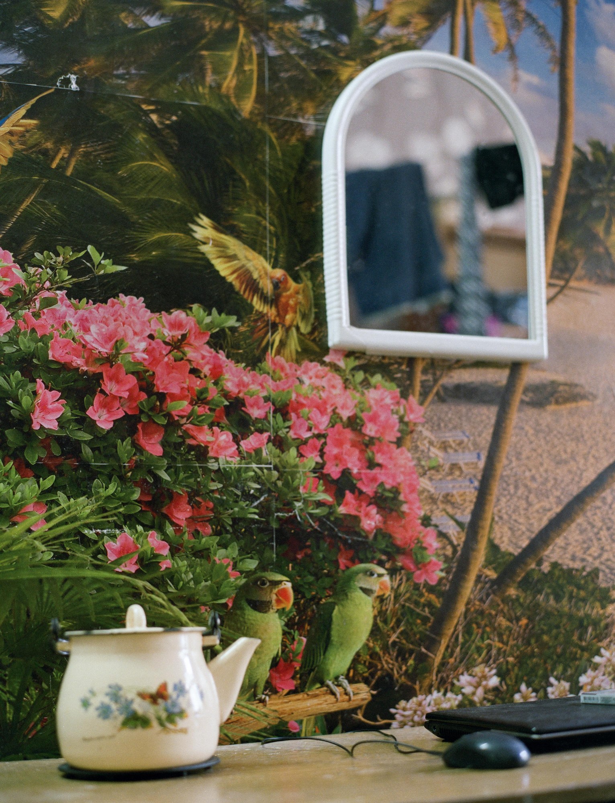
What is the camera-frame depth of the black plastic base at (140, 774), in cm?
76.7
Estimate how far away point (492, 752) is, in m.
0.777
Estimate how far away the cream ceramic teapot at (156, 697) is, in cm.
76.7
